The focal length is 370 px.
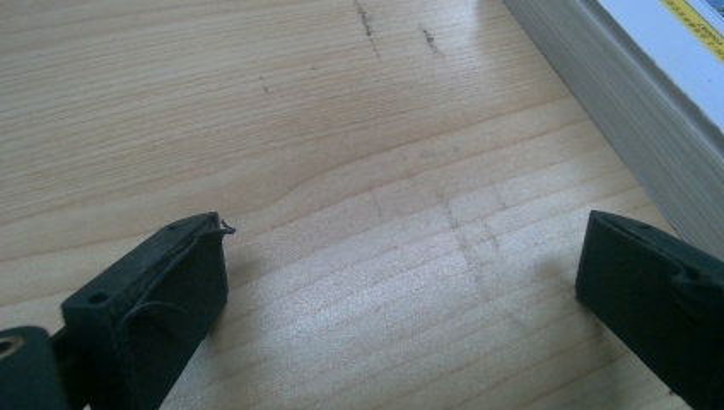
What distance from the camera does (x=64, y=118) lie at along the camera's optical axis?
123mm

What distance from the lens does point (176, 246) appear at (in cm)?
6.7

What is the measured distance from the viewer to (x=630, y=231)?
2.68 inches

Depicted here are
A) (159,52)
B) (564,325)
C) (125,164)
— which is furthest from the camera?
(159,52)

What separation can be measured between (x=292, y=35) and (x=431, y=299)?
0.109 meters

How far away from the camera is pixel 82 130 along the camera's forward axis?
12.1 cm

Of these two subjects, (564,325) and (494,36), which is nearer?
(564,325)

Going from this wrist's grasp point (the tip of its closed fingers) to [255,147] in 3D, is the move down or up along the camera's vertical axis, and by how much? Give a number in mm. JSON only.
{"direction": "up", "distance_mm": 25}

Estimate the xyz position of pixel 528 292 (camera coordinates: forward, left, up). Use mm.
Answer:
(97, -44, -23)

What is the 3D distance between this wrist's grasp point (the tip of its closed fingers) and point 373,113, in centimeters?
3.9

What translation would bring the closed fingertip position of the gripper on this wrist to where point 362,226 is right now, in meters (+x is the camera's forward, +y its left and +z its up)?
(-0.007, 0.010, 0.000)

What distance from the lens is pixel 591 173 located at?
0.112 metres

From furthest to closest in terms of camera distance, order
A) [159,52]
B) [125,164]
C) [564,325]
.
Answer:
[159,52]
[125,164]
[564,325]

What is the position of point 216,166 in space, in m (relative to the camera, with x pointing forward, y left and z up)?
(0.114, 0.045, 0.012)

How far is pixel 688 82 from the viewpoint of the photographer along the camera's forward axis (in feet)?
0.319

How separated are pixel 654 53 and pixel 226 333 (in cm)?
13.8

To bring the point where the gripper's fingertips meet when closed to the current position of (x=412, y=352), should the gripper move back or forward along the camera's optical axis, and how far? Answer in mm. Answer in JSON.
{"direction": "back", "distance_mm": 22}

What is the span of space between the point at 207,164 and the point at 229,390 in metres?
0.065

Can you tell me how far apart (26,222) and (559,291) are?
0.494ft

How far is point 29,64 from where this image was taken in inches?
5.28

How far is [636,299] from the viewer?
0.067 m

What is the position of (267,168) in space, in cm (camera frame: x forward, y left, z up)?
(11.4, 2.9, 1.1)

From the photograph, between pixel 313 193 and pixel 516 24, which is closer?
pixel 313 193

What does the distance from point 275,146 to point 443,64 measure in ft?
0.219

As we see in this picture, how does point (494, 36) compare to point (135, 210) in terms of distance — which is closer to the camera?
point (135, 210)

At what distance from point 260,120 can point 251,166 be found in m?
0.018

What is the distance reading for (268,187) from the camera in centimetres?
11.1
